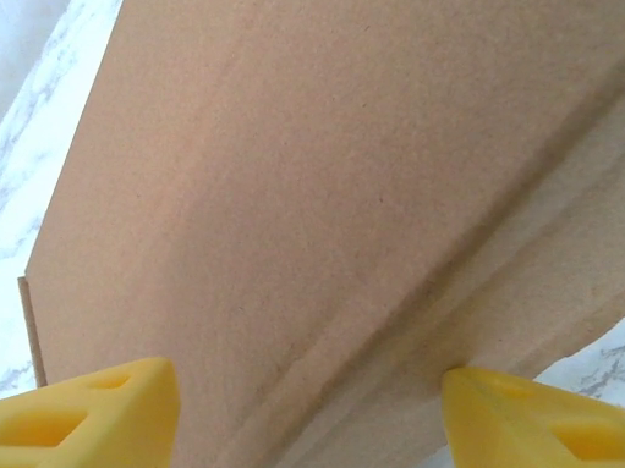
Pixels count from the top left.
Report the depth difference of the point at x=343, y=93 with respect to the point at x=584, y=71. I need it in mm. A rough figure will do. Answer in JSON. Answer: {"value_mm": 29}
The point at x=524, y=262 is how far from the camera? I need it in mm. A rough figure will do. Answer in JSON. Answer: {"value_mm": 74}
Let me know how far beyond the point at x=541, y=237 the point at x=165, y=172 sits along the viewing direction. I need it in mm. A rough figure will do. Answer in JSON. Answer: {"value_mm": 64}
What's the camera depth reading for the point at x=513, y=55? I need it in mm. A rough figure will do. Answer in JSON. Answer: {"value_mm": 61}
